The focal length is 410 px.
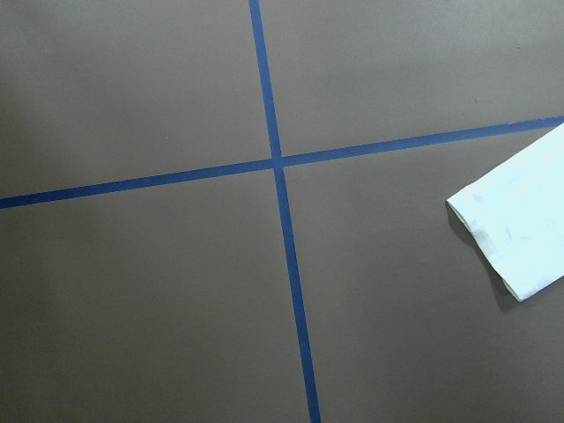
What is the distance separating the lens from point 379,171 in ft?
1.32

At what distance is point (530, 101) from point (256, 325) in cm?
34.8

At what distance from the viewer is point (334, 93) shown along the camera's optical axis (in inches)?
16.07

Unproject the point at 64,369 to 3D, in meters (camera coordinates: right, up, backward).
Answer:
(-0.210, -0.150, -0.394)

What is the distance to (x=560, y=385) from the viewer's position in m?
0.39

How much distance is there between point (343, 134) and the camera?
1.330 feet

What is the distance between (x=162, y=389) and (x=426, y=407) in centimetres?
25.2

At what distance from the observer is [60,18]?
41.7 cm

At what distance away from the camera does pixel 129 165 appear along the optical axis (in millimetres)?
406

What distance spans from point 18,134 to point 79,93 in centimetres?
7.4

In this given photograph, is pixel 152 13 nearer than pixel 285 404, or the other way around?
pixel 285 404

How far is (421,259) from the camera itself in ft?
1.30

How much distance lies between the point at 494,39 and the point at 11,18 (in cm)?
49.2

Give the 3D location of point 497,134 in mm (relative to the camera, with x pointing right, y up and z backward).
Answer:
(212, 78, -403)

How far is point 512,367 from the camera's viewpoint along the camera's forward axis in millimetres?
389

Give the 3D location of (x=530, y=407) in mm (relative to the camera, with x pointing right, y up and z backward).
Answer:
(235, -184, -386)

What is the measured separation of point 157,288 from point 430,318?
265mm

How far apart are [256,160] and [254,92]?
6.8 centimetres

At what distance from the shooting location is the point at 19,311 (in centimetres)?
39.8
